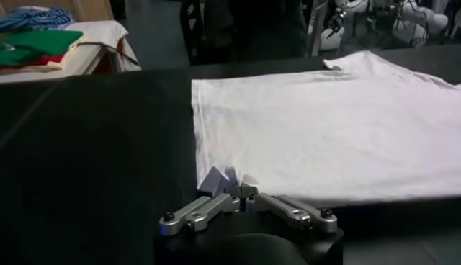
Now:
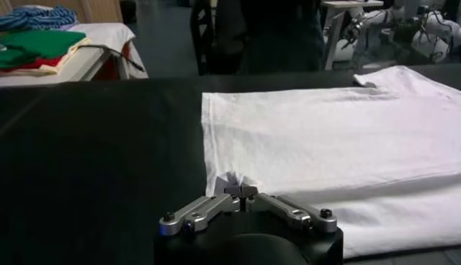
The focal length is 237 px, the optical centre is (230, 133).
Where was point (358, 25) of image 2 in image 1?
[342, 14]
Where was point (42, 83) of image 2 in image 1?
[50, 77]
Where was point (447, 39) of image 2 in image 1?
[423, 25]
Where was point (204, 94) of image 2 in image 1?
[193, 81]
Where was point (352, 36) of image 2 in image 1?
[337, 25]
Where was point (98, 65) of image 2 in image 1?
[96, 60]
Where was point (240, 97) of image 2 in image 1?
[224, 82]
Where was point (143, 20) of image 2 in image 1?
[133, 16]
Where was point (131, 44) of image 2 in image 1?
[125, 40]
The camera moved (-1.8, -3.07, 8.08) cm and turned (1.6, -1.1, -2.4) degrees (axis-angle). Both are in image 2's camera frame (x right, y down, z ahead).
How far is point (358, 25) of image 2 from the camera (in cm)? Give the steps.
In image 1: (342, 14)
Lens distortion: small
With the camera's turn undone = (342, 14) rotated by (-1.6, 1.1, 2.4) degrees = (351, 26)
Disparity in x = 351 - 358 = -7 px, too small to triangulate
Depth ≈ 178.8 cm
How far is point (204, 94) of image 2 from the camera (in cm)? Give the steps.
In image 1: (193, 81)
Lens distortion: small
With the camera's turn undone = (193, 81) rotated by (-1.6, 1.1, 2.4) degrees = (200, 87)
Disparity in y = 87 - 94 = -7 px, too small to triangulate
Depth ≈ 46.9 cm
